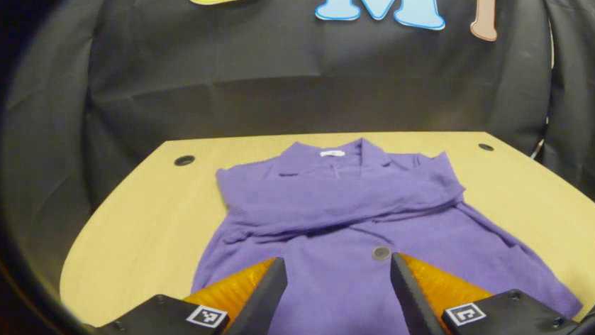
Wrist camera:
Q1. How far into the scene is the spot at pixel (462, 9), counting from the camera? Answer in a sentence.
A1. The image puts the spot at pixel (462, 9) at a depth of 40.1 cm.

Q2. The spot at pixel (218, 265) and the spot at pixel (158, 239): which of them is farther from the lens? Answer in a sentence.
A2. Of the spot at pixel (218, 265) and the spot at pixel (158, 239), the more distant from the viewpoint is the spot at pixel (158, 239).

Q3. Which is closer to where the photo was taken from, the spot at pixel (276, 130) or the purple button-front garment located at (345, 230)? Answer in a sentence.
A3. Of the spot at pixel (276, 130) and the purple button-front garment located at (345, 230), nearest the camera position is the purple button-front garment located at (345, 230).

Q4. Distance from camera to the spot at pixel (284, 182) minus distance to the spot at pixel (307, 311): what is it? Answer in a sentence.
A4. The front-to-back separation from the spot at pixel (307, 311) back to the spot at pixel (284, 182) is 18.4 cm.

Q5. What's the range from the camera to the spot at pixel (232, 176)? Answer in a sentence.
A5. The z-distance from the camera to the spot at pixel (232, 176) is 42.6 cm.

